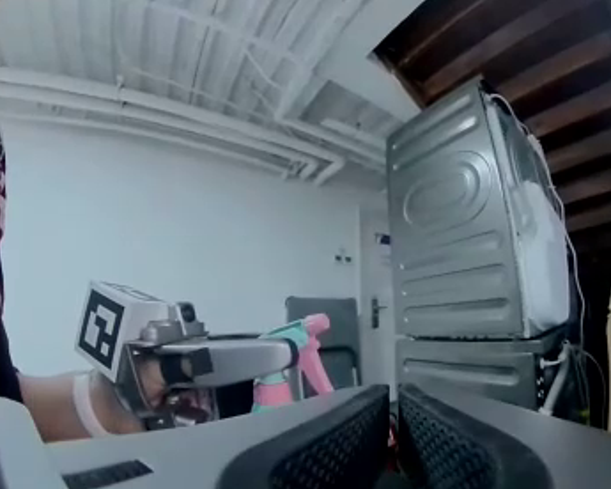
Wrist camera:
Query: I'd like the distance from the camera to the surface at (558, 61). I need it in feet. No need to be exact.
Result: The distance from the camera to the surface at (558, 61) comes out to 3 feet.
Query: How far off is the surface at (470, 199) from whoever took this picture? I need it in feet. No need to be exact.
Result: In camera coordinates, the surface at (470, 199) has a depth of 2 feet.
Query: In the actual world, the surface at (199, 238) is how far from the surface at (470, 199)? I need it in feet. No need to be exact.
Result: The direct distance between the surface at (199, 238) and the surface at (470, 199) works out to 7 feet.
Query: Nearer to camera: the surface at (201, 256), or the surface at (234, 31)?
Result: The surface at (201, 256) and the surface at (234, 31) differ in depth, and the closer of them is the surface at (234, 31).
